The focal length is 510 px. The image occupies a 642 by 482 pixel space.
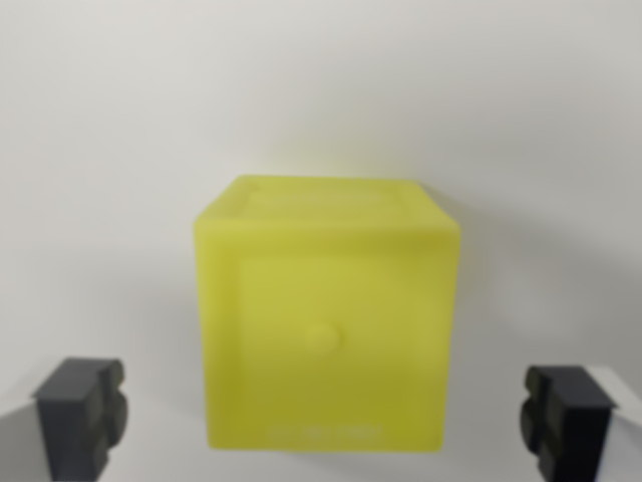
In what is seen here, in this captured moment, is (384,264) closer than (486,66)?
Yes

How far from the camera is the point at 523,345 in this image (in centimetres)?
17.0

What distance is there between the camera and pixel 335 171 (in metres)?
0.15

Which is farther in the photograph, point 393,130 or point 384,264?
point 393,130

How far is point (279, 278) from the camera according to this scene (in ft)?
0.36

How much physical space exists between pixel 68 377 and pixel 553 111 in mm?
141

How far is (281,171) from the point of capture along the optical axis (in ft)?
0.50

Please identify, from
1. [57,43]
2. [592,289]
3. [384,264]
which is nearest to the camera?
[384,264]

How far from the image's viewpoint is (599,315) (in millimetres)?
167

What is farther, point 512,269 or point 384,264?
point 512,269

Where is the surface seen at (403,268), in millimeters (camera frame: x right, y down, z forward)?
(16, 6, 108)

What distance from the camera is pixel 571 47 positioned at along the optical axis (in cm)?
14.4

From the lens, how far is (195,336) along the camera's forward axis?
0.551 ft

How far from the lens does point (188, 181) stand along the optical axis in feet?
0.51

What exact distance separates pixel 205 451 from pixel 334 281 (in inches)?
4.20

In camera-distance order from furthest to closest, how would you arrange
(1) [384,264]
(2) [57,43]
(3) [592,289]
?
(3) [592,289] > (2) [57,43] > (1) [384,264]

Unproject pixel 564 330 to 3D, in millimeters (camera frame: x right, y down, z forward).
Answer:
(77, 29, 168)

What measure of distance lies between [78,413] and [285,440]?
0.05m

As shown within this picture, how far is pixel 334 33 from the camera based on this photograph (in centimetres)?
14.3

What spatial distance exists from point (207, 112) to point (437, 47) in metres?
0.07

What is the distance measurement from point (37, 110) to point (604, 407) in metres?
0.16

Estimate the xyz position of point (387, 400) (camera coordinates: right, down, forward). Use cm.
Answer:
(1.4, 3.6, 11.7)

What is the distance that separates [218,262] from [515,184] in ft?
0.31
